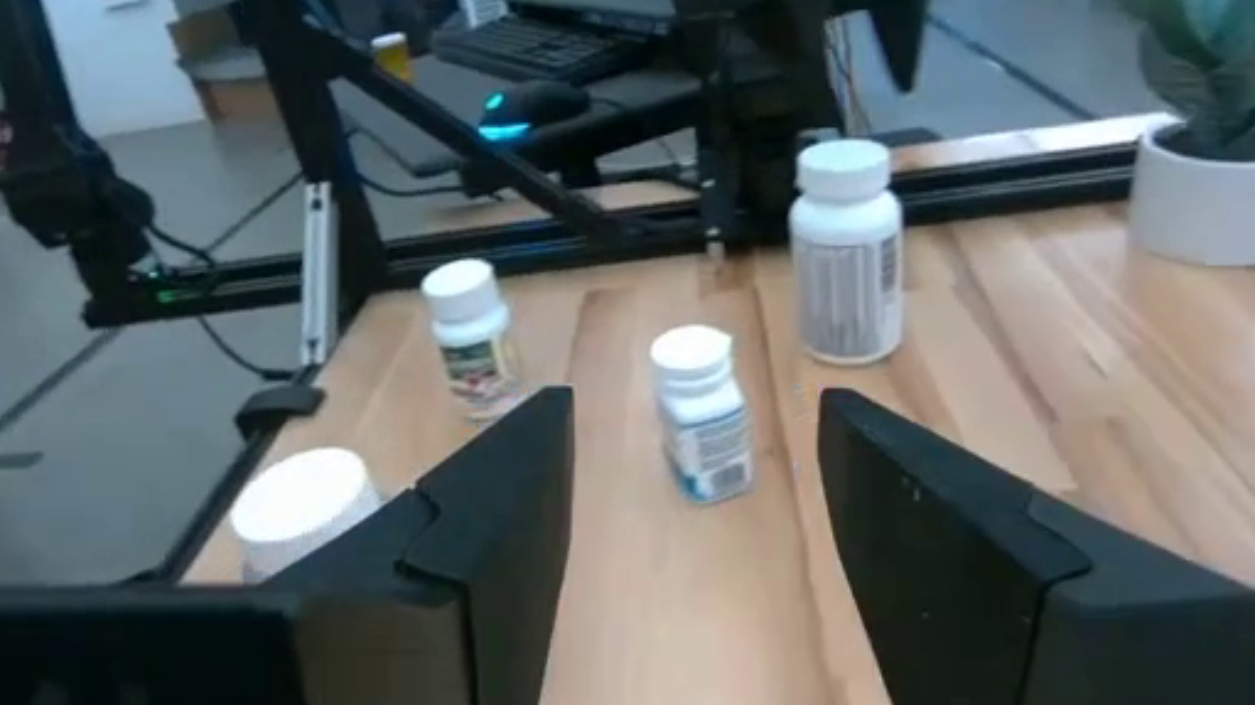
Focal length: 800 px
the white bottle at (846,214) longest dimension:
0.138 meters
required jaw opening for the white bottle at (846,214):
0.060 meters
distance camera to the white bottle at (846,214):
0.455 meters
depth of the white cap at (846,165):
0.448 meters
